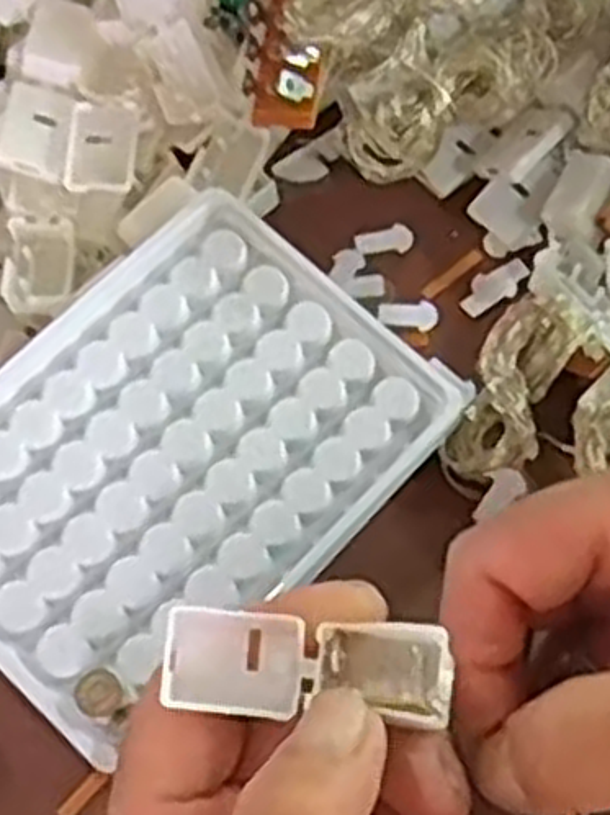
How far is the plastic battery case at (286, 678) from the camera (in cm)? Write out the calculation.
Edge pixels: (162, 656), (454, 678)
Real size: about 5.6 cm
Apparent size = sqrt((454 - 162)^2 + (678 - 656)^2) = 293 px
Focal length: about 1160 px
Depth = focal length * real size / apparent size = 1160 * 5.6 / 293 = 22.2 cm
